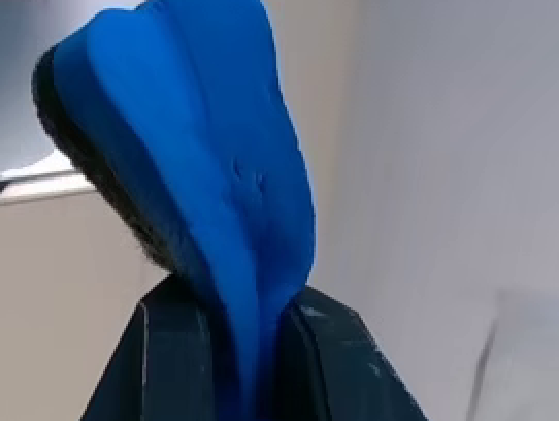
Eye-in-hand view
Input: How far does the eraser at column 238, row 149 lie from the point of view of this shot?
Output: 11.1 cm
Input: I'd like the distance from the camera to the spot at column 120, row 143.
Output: 10.5 cm
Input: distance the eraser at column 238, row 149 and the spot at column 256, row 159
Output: 0.3 cm
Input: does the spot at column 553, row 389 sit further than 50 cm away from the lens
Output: yes
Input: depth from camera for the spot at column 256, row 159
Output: 11.2 cm
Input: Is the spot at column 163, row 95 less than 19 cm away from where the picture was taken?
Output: yes
